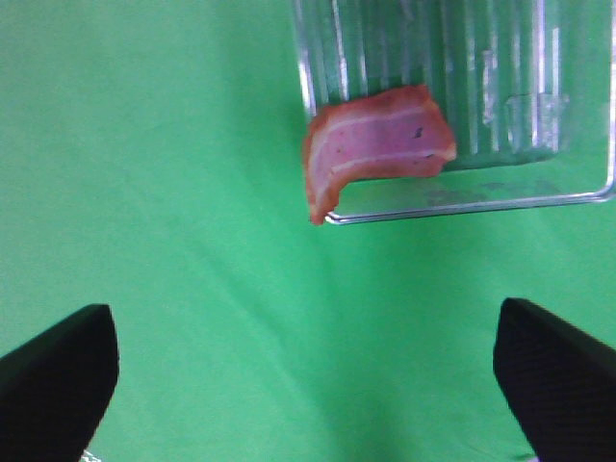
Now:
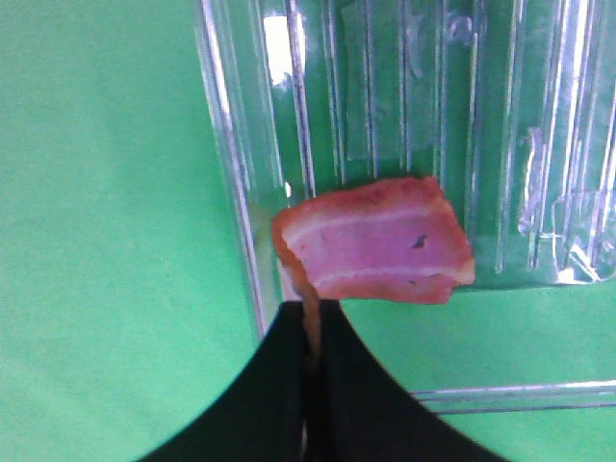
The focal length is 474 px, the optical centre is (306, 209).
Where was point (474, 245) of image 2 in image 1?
[455, 134]
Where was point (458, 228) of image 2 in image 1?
[443, 121]
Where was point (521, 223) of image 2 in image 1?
[485, 118]
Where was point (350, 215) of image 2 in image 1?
[371, 114]
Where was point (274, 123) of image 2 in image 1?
[321, 55]
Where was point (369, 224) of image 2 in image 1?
[384, 121]
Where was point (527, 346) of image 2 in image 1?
[500, 216]
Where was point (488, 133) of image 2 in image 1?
[457, 55]
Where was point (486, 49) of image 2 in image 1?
[451, 0]
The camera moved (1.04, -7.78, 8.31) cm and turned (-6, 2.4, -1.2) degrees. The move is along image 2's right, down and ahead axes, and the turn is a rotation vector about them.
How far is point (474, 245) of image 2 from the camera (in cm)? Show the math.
Match in image 1: (455, 134)
Lens distortion: small
Without the rotation = (455, 134) rotated by (6, -2.4, 1.2) degrees = (439, 86)
Parallax in y = 86 - 245 = -159 px
Pixels from centre = 86 - 209 = -123 px
Depth = (focal length · move down - pixels from centre · move ahead) / parallax = (474 · (-7.78) - (-123) · 8.31) / (-159) = (-3687.72 - (-1022.13)) / (-159) = -2665.59 / (-159) = 16.8 cm
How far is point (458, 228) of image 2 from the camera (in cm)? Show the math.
Match in image 1: (443, 121)
Lens distortion: small
Without the rotation = (443, 121) rotated by (6, -2.4, 1.2) degrees = (427, 73)
Parallax in y = 73 - 228 = -155 px
Pixels from centre = 73 - 209 = -136 px
Depth = (focal length · move down - pixels from centre · move ahead) / parallax = (474 · (-7.78) - (-136) · 8.31) / (-155) = (-3687.72 - (-1130.16)) / (-155) = -2557.56 / (-155) = 16.5 cm
